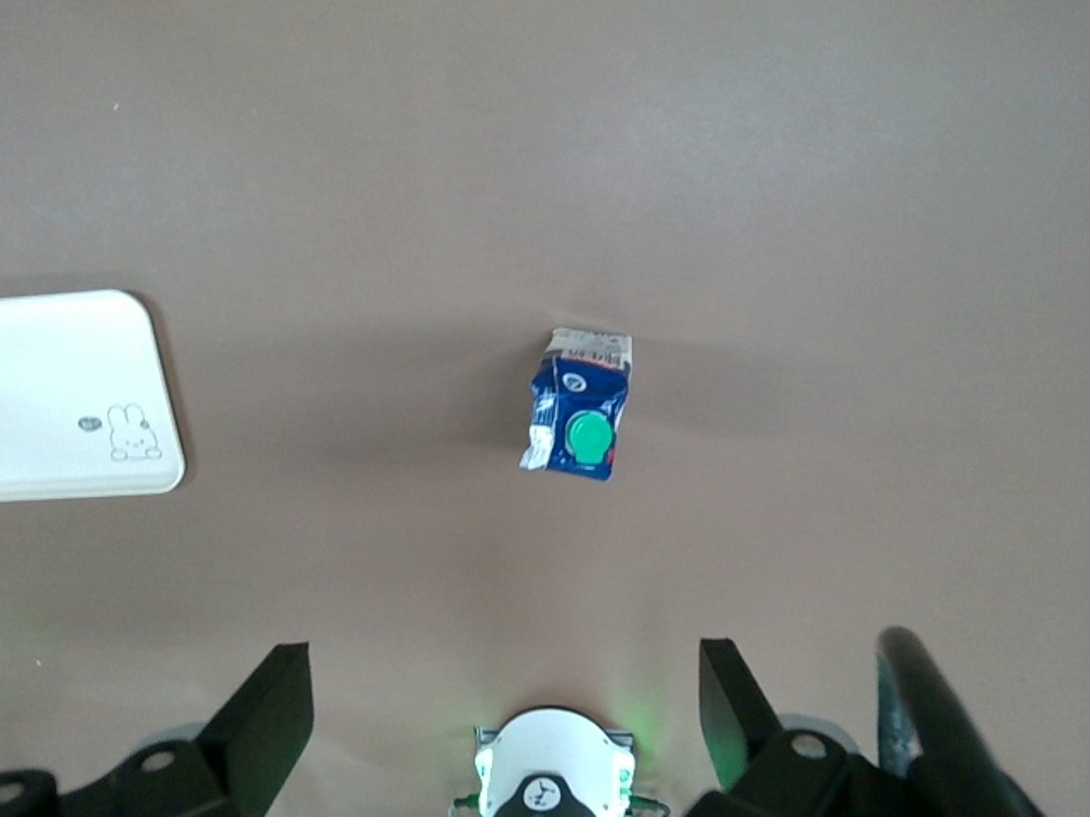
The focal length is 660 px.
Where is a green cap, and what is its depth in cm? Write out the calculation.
Position in the image: (588, 433)
Edge pixels: (589, 412), (589, 463)
Apparent size = 463 - 412 = 51 px
Actual size ~ 3.5 cm
Depth = focal length * actual size / apparent size = 660 * 3.5 / 51 = 45.3 cm
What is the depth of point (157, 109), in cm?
61.5
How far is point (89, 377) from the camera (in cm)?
69.1
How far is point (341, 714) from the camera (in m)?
0.795
